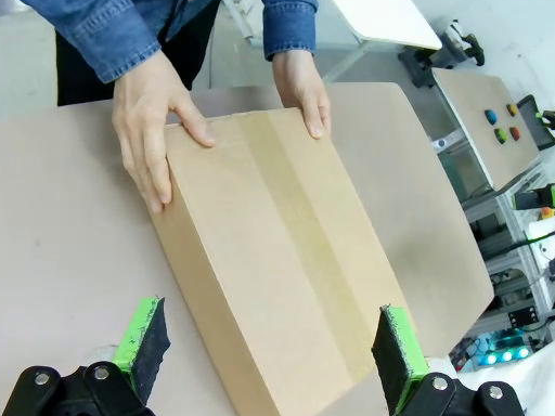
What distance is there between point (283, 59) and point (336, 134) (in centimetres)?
22.3

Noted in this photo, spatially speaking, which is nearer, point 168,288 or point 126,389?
point 126,389

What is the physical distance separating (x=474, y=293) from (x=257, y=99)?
0.635 m

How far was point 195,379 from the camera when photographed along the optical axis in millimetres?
425

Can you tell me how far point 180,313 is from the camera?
446 millimetres

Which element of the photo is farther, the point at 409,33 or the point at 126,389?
the point at 409,33

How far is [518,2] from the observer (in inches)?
88.18

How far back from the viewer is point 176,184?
0.394 metres

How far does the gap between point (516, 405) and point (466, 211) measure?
1760 millimetres

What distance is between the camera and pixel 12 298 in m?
0.346

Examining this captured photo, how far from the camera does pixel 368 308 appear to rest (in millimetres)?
469

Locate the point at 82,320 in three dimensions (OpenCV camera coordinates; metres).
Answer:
(-0.211, 0.123, 0.382)

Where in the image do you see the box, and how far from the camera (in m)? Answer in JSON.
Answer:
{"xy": [276, 247], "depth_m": 0.428}

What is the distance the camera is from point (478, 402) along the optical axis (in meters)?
0.088

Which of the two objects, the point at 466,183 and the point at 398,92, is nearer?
the point at 398,92

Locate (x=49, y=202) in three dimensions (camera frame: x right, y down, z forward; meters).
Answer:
(-0.265, -0.008, 0.406)

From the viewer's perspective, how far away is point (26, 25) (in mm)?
1299

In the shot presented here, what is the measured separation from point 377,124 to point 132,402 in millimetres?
810
